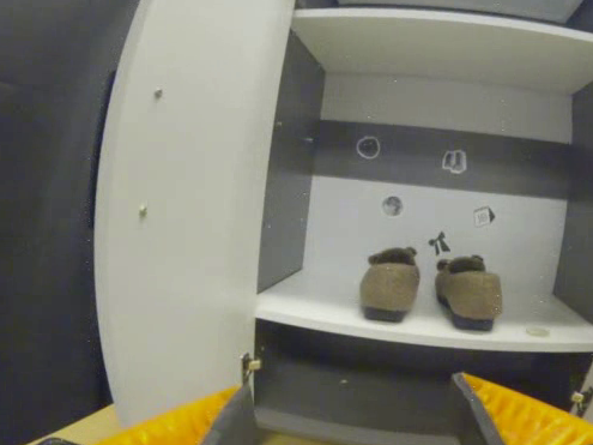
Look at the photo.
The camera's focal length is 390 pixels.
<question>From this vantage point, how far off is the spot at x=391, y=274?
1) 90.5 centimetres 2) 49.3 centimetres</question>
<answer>2</answer>
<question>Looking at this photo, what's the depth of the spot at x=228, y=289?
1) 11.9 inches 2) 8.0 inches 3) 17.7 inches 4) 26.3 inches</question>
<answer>3</answer>
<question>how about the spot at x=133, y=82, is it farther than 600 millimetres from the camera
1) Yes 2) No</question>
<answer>2</answer>
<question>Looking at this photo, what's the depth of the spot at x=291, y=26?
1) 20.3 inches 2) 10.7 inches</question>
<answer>1</answer>
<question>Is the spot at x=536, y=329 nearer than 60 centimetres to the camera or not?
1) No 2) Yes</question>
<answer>2</answer>
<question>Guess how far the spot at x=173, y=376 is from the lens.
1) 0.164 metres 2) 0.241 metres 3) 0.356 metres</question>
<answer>3</answer>
